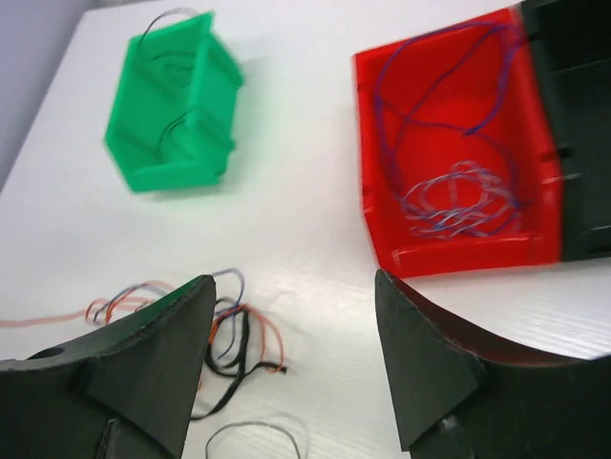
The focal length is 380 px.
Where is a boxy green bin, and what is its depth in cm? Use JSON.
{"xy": [168, 139], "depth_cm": 47.0}
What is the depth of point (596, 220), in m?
0.270
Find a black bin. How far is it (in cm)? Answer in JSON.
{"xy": [569, 31], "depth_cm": 27.4}
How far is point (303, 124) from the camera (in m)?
0.405
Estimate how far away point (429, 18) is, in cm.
38.5
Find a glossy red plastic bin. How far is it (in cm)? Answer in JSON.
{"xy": [463, 99], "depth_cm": 33.3}
